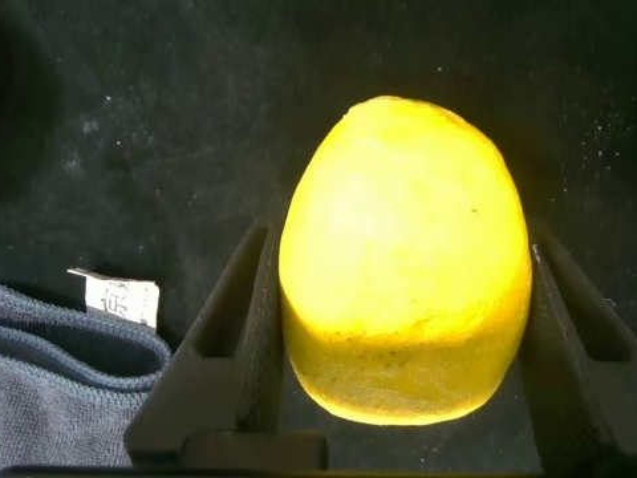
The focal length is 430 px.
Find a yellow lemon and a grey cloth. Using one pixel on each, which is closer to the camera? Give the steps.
Yellow lemon: at (406, 260), depth ≈ 9.0 cm
Grey cloth: at (52, 369), depth ≈ 13.3 cm
Compare the depths: 9.0 < 13.3
Answer: yellow lemon
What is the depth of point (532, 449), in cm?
16.0
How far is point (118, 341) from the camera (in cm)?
13.9
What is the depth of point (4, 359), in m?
0.132
